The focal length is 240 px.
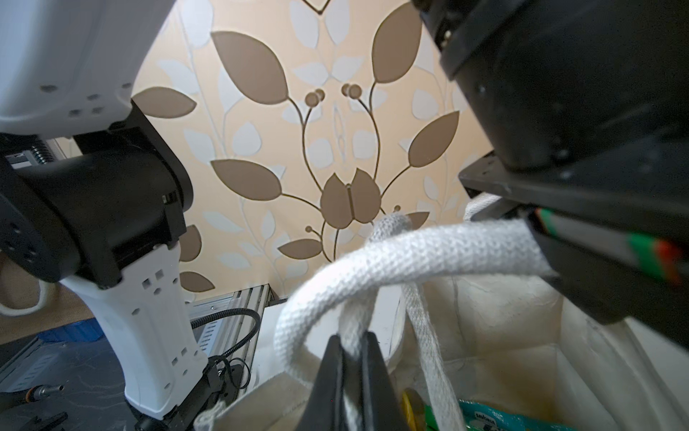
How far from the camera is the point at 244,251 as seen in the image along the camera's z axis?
0.606 m

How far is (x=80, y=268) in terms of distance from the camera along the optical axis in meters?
0.157

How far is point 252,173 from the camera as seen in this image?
53.8cm

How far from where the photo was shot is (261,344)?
49.2cm

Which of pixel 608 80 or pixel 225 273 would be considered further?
pixel 225 273

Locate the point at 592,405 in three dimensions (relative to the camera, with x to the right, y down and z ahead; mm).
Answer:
(215, 166, 217)

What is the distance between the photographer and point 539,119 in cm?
5.6

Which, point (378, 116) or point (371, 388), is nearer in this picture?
point (371, 388)

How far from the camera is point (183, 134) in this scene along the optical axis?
1.600ft

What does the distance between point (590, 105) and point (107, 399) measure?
0.713 meters

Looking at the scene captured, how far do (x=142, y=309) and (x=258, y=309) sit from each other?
0.421 m

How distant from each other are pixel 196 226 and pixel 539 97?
655 millimetres

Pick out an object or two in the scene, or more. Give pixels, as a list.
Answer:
- white strap handle (410, 246)

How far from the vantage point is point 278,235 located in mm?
603

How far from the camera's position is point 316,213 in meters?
0.597

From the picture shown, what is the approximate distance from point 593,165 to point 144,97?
62.9cm

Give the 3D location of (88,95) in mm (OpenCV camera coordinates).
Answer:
(-144, -58, 131)

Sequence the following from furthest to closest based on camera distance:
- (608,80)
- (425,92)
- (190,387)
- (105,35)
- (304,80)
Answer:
1. (425,92)
2. (304,80)
3. (190,387)
4. (105,35)
5. (608,80)
